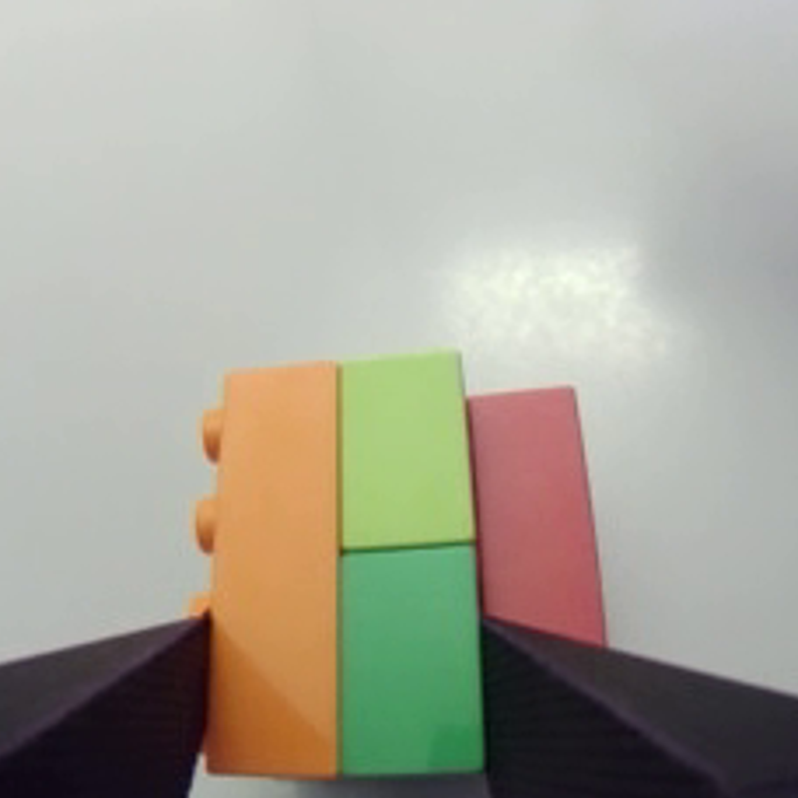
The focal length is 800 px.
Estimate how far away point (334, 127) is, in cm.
24.2
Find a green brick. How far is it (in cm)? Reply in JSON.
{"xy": [414, 733], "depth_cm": 9.4}
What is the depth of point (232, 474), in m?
0.11
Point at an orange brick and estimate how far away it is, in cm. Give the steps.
Location: (274, 432)
Opposite edges: (215, 570), (337, 570)
Size in pixels = 337 - 215 = 122 px
Real size ≈ 1.7 cm
Depth = focal length · real size / size in pixels = 800 · 1.7 / 122 = 11.1 cm
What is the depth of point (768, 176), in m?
0.19
